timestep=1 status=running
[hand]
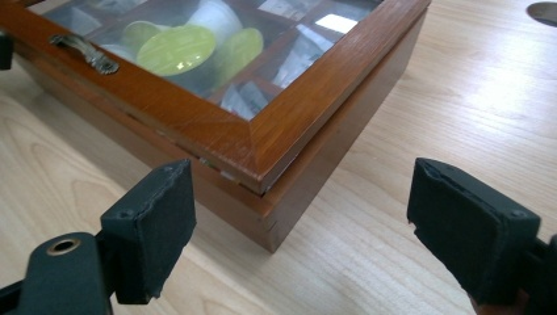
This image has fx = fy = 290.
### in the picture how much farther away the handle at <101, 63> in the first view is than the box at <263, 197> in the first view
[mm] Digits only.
32

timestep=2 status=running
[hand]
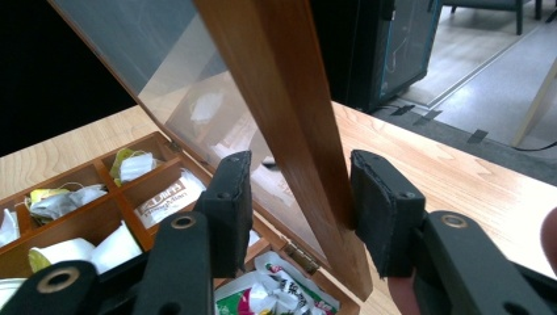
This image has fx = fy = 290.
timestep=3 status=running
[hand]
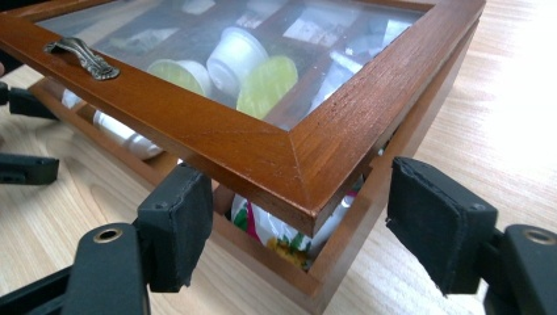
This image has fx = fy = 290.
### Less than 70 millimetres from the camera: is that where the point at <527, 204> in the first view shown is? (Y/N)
N

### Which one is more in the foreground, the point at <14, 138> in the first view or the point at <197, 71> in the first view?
point at <197, 71> in the first view

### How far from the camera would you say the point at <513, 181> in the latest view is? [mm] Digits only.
164

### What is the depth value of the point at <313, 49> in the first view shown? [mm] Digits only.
182

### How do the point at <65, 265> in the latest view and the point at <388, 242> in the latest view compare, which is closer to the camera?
point at <388, 242> in the latest view

